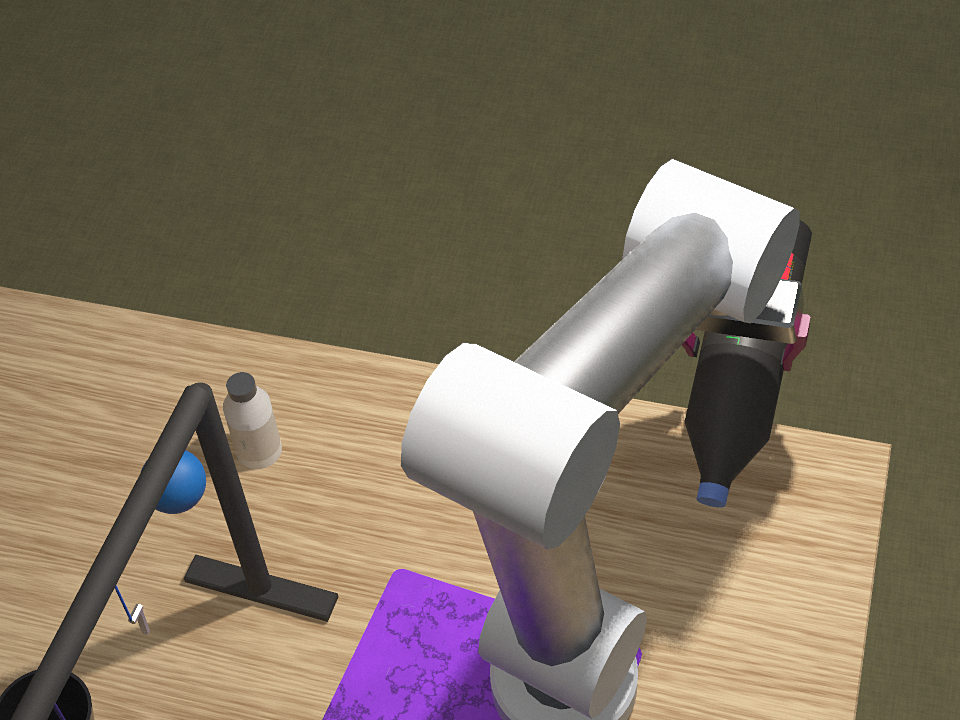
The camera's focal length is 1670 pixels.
How distant is pixel 707,368 from the bottle at 251,422, in feet? Use a full sentence.
The distance of the bottle at 251,422 from pixel 707,368 is about 1.6 ft.
Pixel 808,291 from pixel 738,393, distance, in feet? Use a full sentence.
The segment joining pixel 808,291 and pixel 738,393 has a length of 3.9 ft.
Range to pixel 716,214, in feet? Use a full sentence.
Seen from the camera, pixel 716,214 lies at a depth of 4.7 ft.
How much is the distance from pixel 847,652 to pixel 100,398, in feet? Use a full sentence.
As the crow flies, pixel 847,652 to pixel 100,398 is 2.8 ft.
